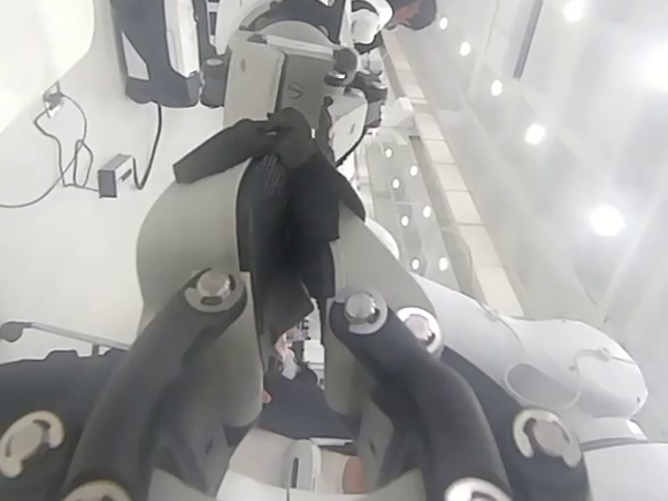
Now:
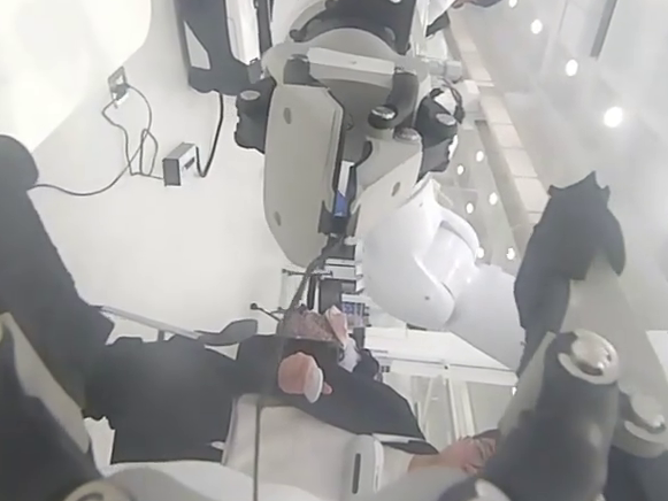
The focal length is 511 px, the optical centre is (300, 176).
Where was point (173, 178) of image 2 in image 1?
[108, 190]
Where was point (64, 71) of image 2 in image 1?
[11, 79]
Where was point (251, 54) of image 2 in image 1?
[190, 66]
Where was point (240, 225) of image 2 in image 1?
hidden
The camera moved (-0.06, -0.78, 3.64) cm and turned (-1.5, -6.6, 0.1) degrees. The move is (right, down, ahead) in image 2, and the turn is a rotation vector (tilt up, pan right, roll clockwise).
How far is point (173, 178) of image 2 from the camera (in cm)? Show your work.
In image 1: (108, 190)
Lens distortion: small
Without the rotation = (108, 190) rotated by (1.5, 6.6, -0.1) degrees = (173, 177)
Disparity in y = 177 - 178 = -1 px, too small to triangulate
Estimated depth ≈ 237.3 cm
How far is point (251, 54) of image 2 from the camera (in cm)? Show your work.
In image 1: (190, 66)
Lens distortion: small
Without the rotation = (190, 66) rotated by (1.5, 6.6, -0.1) degrees = (250, 54)
Disparity in x = 250 - 251 = -1 px, too small to triangulate
Estimated depth ≈ 237.2 cm
